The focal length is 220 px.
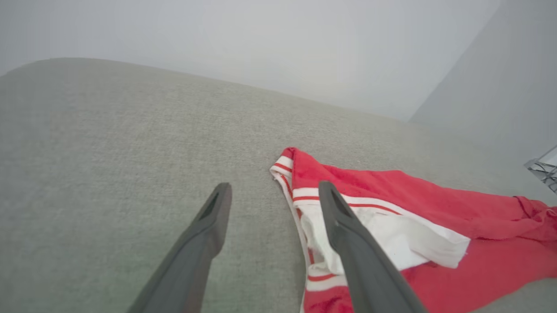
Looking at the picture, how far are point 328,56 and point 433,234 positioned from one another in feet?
1.573

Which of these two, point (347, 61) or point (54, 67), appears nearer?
point (54, 67)

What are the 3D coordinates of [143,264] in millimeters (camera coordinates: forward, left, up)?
(144, 89, -71)

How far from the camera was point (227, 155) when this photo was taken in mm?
229

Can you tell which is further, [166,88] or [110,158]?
[166,88]

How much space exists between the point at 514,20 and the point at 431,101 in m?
0.270

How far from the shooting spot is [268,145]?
257mm

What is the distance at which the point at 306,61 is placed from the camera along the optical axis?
0.537 metres

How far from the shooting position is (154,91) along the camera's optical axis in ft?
0.934

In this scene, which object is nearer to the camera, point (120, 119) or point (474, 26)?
point (120, 119)

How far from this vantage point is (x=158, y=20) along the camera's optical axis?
44.1 cm

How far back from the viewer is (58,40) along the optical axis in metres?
0.439

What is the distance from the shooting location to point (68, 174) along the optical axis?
6.80 inches

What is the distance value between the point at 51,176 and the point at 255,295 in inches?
7.21

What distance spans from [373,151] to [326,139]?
0.237ft

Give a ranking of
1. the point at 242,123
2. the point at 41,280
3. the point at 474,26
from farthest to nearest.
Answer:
the point at 474,26 > the point at 242,123 > the point at 41,280

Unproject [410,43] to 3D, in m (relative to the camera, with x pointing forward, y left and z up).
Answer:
(0.535, -0.330, 0.284)

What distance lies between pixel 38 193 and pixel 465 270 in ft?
1.218

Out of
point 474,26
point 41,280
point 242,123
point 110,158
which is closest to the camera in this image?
point 41,280

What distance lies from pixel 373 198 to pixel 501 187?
0.335 m

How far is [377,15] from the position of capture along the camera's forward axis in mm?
481

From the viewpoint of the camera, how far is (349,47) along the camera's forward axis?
0.527 metres

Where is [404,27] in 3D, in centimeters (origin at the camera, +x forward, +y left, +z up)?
(50.6, -30.0, 30.7)
